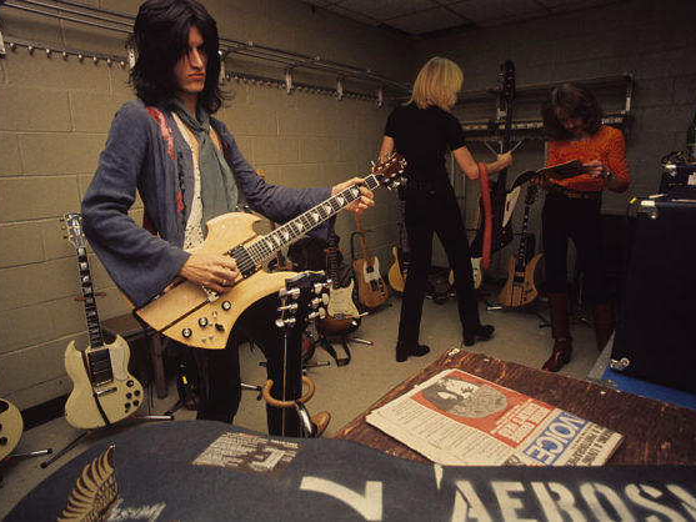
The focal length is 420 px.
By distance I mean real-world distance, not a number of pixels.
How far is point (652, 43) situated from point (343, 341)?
3.42 meters

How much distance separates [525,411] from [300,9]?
11.6 ft

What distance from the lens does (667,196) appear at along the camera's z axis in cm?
106

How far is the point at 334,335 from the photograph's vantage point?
285 centimetres

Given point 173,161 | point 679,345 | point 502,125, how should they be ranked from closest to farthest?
point 679,345
point 173,161
point 502,125

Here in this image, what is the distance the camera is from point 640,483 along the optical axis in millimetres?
375

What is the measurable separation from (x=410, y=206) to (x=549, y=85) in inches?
80.6

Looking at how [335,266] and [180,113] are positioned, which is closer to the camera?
[180,113]

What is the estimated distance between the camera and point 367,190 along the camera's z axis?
5.03 feet

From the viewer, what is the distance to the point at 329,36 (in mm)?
3589

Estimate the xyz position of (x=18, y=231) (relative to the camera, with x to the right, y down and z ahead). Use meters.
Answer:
(-1.62, -0.14, 2.14)

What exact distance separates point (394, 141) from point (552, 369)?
1665 mm

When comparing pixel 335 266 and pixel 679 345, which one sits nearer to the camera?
pixel 679 345

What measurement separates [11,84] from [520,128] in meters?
3.61

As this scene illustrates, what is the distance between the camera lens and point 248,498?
33 centimetres

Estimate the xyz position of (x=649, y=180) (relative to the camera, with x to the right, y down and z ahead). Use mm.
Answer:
(2531, -676, 3417)

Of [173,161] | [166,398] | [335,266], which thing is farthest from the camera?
[335,266]

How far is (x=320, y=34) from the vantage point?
351 centimetres

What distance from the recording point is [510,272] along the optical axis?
11.3 feet

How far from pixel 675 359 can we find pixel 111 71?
2.82m

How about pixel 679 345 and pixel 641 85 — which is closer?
pixel 679 345

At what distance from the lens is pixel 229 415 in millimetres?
1380

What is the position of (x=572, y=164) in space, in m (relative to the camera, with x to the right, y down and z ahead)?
(1.07, -0.46, 1.94)
